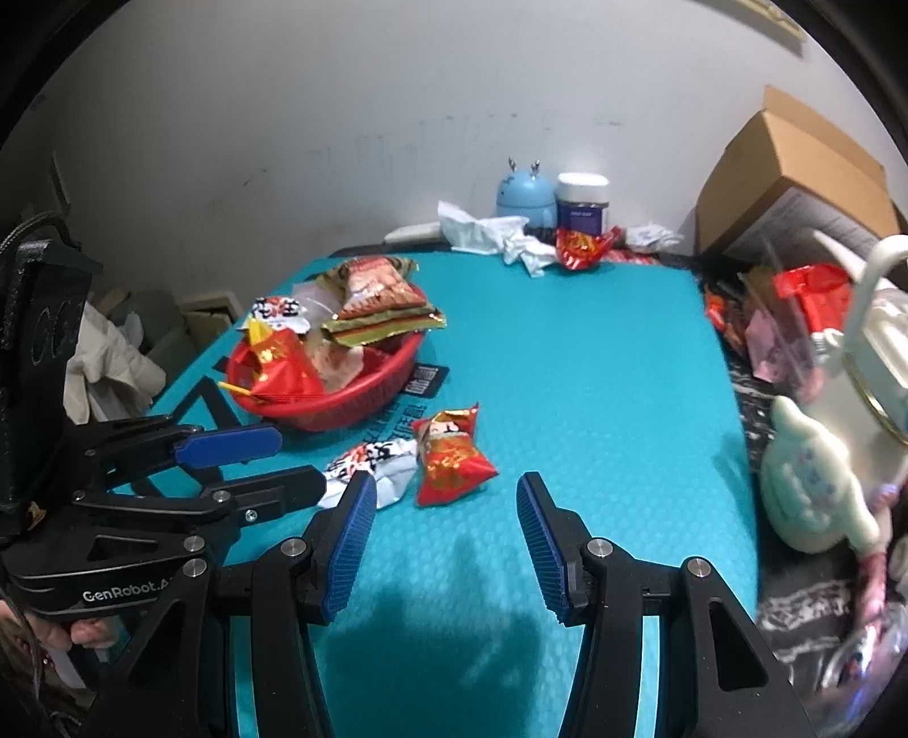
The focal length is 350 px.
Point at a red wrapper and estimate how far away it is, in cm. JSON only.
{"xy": [455, 465], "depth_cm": 19.1}
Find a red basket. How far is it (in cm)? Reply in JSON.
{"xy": [341, 408], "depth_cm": 22.7}
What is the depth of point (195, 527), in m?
0.085
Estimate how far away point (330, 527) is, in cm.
8.5
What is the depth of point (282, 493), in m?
0.122
